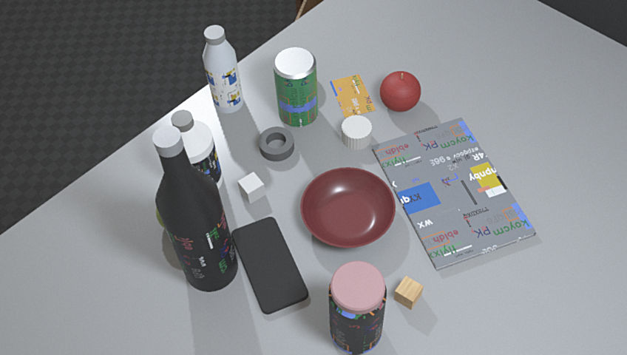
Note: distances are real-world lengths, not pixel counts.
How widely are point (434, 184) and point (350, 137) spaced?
149 mm

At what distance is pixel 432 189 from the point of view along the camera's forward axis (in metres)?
1.010

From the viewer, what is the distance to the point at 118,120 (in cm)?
195.3

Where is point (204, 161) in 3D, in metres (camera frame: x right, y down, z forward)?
(-0.156, -0.023, 0.963)

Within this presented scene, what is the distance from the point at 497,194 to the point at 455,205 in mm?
65

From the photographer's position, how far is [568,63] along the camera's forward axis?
116.1cm

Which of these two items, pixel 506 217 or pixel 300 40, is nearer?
pixel 506 217

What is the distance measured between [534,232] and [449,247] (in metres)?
0.126

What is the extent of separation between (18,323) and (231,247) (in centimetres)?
31.3

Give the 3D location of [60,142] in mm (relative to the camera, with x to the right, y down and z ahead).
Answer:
(-718, -100, 1914)

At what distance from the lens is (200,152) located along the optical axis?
94.5cm

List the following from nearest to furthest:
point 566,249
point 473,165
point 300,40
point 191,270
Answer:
1. point 191,270
2. point 566,249
3. point 473,165
4. point 300,40

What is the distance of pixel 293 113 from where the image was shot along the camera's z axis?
1.067m

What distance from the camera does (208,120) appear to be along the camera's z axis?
1116 mm

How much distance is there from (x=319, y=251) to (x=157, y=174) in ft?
0.946

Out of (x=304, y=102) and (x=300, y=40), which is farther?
(x=300, y=40)

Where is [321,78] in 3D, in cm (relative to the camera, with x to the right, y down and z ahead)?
(1.3, -17.2, 116.1)

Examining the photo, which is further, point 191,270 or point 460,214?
point 460,214

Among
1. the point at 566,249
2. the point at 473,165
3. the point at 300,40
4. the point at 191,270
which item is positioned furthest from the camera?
the point at 300,40

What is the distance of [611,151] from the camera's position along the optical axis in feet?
3.450

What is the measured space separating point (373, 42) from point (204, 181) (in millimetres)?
543

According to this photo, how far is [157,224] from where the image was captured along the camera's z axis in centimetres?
100.3

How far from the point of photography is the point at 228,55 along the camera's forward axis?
1.031 metres
